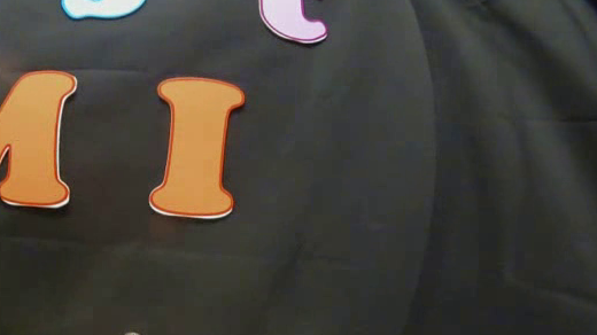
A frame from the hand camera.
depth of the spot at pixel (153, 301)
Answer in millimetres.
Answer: Looks like 636 mm.
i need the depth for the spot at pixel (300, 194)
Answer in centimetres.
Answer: It's 75.4 cm away.
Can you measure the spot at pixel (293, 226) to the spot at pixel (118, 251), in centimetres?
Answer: It's about 35.4 cm.
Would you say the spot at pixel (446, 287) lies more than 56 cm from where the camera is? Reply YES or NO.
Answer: YES
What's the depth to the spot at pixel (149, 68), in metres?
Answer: The camera is 0.670 m from the spot at pixel (149, 68).
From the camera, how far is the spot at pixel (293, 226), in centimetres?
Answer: Roughly 74.3 cm from the viewpoint.
